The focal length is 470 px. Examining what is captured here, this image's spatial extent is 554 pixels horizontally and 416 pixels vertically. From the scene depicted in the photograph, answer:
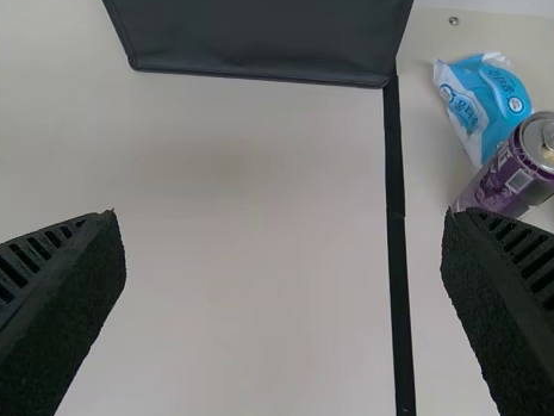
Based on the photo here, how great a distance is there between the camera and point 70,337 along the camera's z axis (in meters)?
0.09

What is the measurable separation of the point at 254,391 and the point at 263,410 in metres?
0.02

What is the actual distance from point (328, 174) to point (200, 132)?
0.14m

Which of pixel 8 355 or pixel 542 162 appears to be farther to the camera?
pixel 542 162

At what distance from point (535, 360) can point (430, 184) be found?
43.2 cm

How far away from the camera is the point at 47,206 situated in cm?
47.1

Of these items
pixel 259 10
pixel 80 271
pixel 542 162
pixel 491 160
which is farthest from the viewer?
pixel 259 10

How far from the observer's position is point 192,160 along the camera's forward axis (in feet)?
1.61

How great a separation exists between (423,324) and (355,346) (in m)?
0.07

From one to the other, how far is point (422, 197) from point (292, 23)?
0.713 feet

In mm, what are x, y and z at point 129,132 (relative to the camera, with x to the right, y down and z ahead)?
(-154, -79, 502)

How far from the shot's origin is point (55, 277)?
0.09 m

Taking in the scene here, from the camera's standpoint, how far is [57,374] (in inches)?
3.43

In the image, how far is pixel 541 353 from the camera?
0.218 ft

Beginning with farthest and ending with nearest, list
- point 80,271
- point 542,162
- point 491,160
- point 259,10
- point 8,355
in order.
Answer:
point 259,10 → point 491,160 → point 542,162 → point 80,271 → point 8,355

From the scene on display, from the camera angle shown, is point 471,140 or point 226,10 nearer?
point 226,10

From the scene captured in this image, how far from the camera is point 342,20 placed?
1.452 ft

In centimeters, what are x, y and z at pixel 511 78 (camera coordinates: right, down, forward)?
(24.0, -13.3, 45.4)

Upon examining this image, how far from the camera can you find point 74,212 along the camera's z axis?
0.47 metres

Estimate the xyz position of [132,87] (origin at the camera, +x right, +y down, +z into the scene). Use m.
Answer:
(-0.158, -0.133, 0.524)

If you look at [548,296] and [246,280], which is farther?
[246,280]

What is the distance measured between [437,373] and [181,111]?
0.37 m

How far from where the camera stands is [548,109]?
0.51 meters
